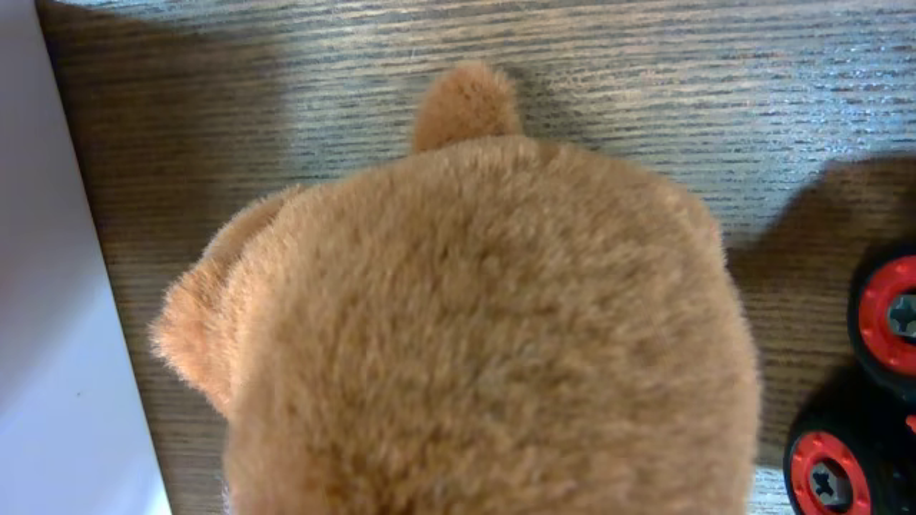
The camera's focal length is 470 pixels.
Prompt: What's the hand-relative offset to the brown plush at pixel x=452, y=328? Report lengths in centimetres.
Response: Right by 0.0 centimeters, then up by 3.9 centimeters, then back by 2.3 centimeters

